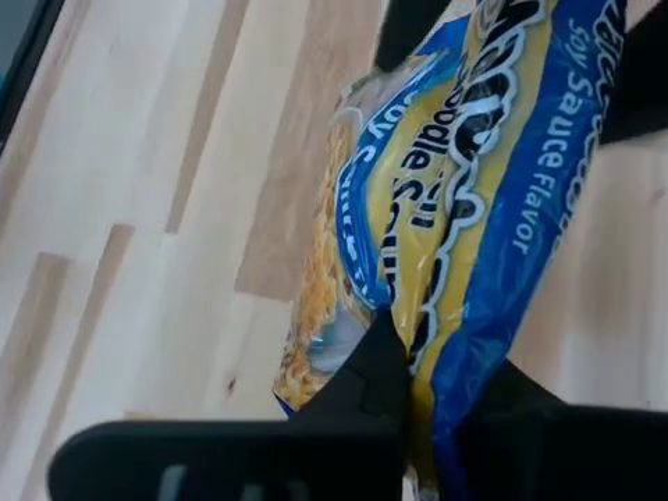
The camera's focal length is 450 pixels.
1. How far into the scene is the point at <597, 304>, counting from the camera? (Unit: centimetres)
approx. 21.3 centimetres
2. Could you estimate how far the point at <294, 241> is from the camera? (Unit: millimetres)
approx. 253 millimetres
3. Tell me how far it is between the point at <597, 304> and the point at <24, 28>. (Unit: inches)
approx. 16.2 inches
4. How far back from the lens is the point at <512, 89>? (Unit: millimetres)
approx. 76 millimetres
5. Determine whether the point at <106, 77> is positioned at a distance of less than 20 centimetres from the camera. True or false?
false
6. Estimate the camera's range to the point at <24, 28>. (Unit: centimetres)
approx. 32.9 centimetres
